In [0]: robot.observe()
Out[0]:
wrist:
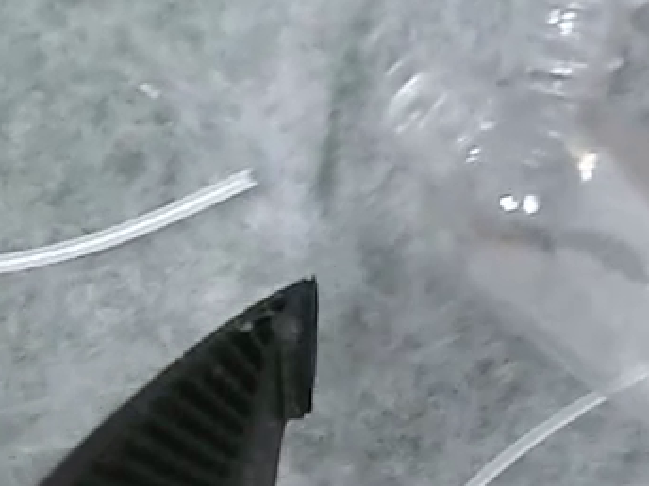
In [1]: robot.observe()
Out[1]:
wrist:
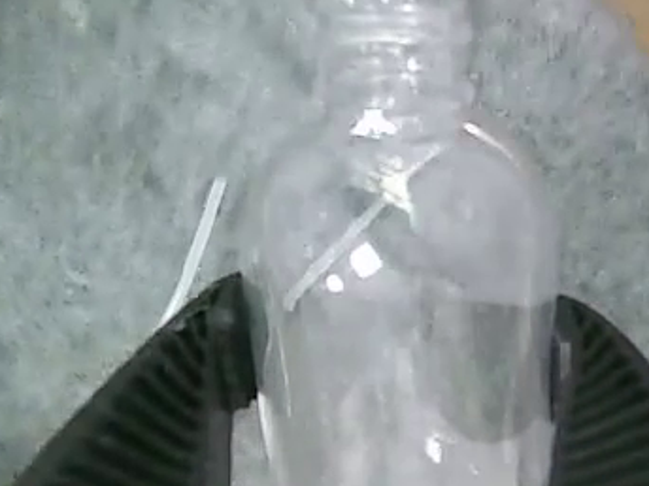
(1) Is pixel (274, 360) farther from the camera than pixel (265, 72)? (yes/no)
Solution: no
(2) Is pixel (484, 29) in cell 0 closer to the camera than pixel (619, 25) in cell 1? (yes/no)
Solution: yes
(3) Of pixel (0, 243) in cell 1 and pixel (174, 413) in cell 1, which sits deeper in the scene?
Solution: pixel (0, 243) in cell 1
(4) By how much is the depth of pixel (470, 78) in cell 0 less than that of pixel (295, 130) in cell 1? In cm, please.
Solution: 5.7 centimeters
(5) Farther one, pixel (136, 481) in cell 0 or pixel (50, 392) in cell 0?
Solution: pixel (50, 392) in cell 0
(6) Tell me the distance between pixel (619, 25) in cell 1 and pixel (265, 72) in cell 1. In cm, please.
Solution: 9.5 centimeters
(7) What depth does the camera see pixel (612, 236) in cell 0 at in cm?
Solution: 18.1 centimeters
